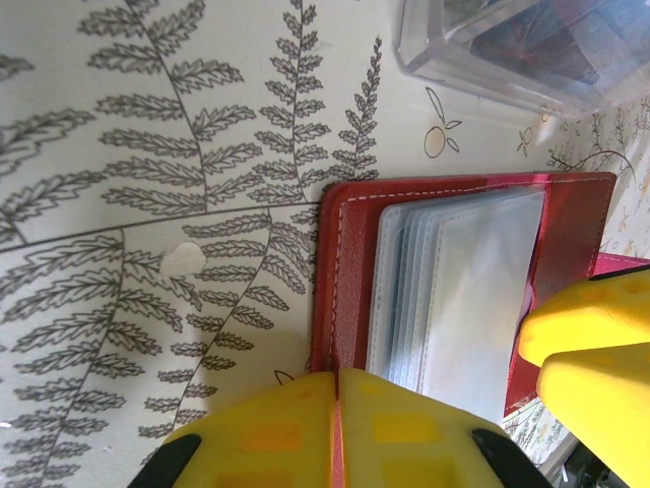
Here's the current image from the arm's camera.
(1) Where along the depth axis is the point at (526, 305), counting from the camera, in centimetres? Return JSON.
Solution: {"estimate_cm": 15.2}
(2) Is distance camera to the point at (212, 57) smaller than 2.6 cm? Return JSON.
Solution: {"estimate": false}
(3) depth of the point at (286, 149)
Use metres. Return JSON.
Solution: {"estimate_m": 0.073}
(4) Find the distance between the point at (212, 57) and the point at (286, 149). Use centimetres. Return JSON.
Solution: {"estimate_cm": 2.0}
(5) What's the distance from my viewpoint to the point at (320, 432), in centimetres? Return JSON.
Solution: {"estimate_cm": 6.4}
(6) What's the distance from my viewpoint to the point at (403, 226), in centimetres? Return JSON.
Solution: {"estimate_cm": 8.7}
